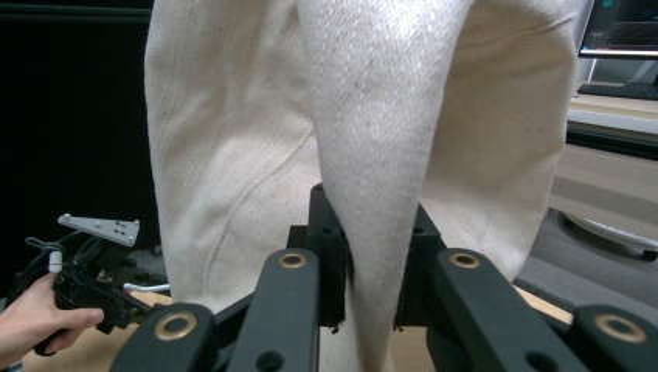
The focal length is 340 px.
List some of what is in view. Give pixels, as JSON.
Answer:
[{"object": "hat", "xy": [373, 117]}]

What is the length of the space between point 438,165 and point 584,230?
210.0 cm

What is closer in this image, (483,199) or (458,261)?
(458,261)

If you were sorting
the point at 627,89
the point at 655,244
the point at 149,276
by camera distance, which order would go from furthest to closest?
the point at 655,244
the point at 627,89
the point at 149,276

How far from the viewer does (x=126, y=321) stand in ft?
1.159

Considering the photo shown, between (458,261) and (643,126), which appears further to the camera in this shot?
(643,126)

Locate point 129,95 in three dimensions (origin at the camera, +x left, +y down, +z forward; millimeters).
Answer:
(607, -276, 1023)

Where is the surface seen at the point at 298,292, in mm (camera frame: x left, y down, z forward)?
(5, 20, 62)

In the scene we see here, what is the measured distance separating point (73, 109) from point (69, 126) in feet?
0.171

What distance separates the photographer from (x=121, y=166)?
1.088 m

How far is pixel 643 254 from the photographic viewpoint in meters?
1.598

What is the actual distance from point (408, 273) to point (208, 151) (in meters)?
0.134

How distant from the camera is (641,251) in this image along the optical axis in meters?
1.620

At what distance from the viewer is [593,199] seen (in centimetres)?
123.4

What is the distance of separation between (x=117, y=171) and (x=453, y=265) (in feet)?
4.072

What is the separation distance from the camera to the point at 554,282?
1438 millimetres

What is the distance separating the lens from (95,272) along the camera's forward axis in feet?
1.206

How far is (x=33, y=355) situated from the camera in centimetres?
42.3
